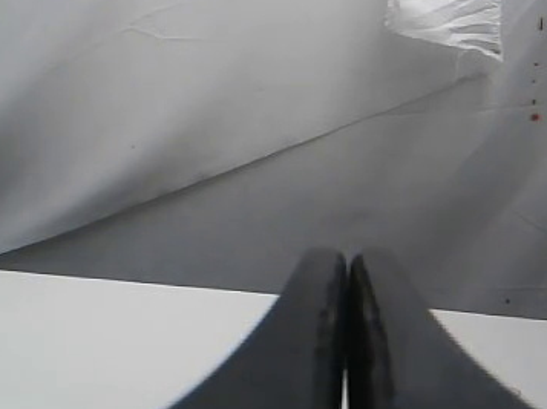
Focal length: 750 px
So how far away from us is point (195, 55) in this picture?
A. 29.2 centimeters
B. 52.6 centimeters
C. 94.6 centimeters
C
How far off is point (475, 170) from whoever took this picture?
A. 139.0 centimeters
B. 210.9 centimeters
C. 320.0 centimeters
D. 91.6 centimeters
D
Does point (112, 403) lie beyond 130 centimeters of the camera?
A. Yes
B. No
B
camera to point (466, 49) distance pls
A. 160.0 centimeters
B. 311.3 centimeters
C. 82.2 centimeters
C
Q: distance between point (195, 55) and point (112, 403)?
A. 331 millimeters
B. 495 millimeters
B
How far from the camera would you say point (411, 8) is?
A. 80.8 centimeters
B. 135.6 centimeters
A
